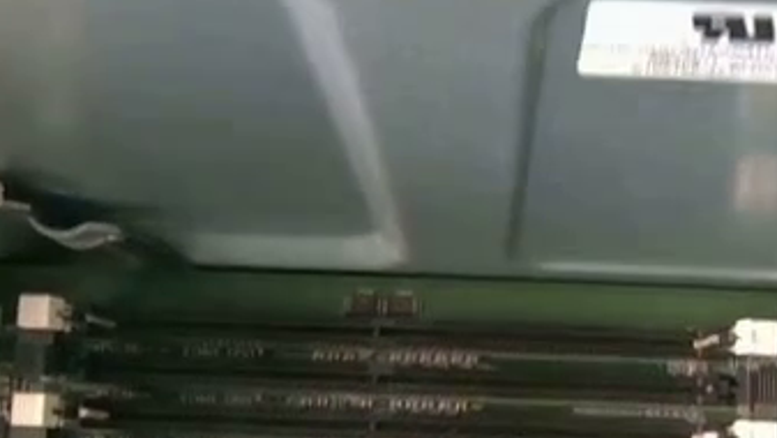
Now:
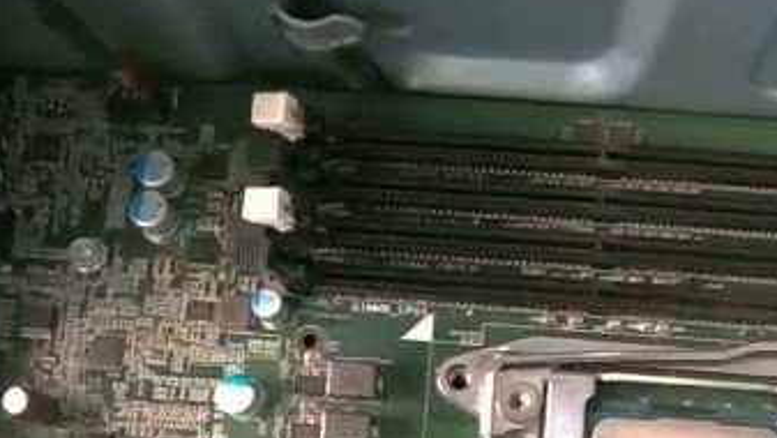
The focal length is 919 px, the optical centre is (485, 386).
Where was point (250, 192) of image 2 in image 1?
[16, 398]
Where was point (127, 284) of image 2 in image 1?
out of view
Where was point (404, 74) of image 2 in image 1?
[186, 250]
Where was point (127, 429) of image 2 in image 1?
out of view
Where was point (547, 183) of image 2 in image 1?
[326, 358]
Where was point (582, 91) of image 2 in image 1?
[358, 261]
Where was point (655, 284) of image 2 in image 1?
out of view
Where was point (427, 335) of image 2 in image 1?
out of view
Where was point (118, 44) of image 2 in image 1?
out of view
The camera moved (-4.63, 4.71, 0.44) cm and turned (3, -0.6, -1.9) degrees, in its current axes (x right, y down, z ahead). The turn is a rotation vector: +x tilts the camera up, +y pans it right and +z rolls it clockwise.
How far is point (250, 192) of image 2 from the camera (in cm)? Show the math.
Match in image 1: (16, 398)
Lens distortion: small
With the camera's turn undone = (16, 398) rotated by (-3, 0.6, 1.9) degrees = (26, 431)
Shift in y = 431 − 192 = 239 px
Pixels from centre = 431 − 386 = 45 px
Depth = (focal length × move down − pixels from centre × move ahead) ÷ shift = (919 × 4.71 − 45 × 0.44) ÷ 239 = (4328.49 − 19.8) ÷ 239 = 4308.69 ÷ 239 = 18.0 cm
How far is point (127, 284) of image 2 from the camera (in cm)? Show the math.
Match in image 1: out of view, so can't triangulate
Estimated depth ≈ 19.6 cm
